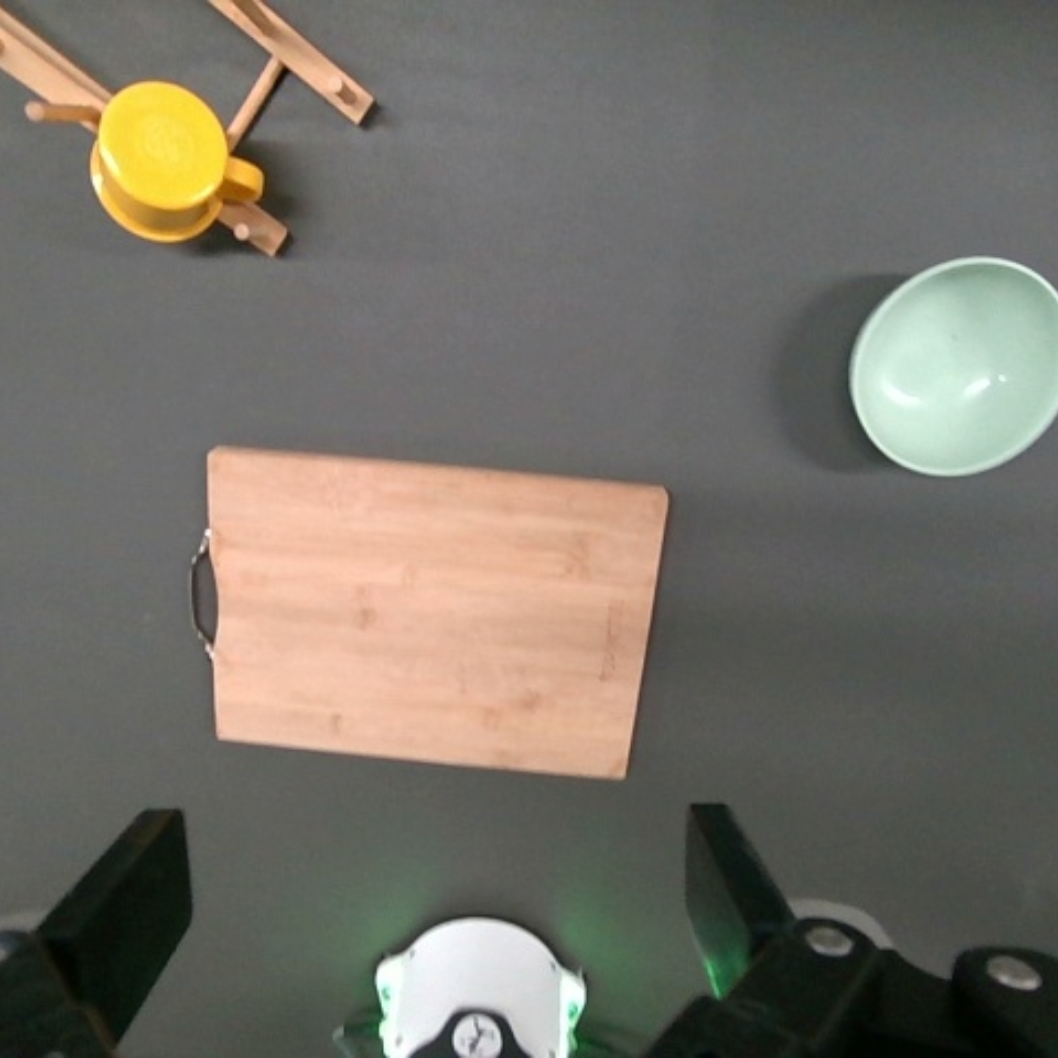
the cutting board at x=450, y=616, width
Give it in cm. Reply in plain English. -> Approximately 32.4 centimetres.
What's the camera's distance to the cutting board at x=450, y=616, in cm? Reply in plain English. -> 64.2 centimetres, roughly.
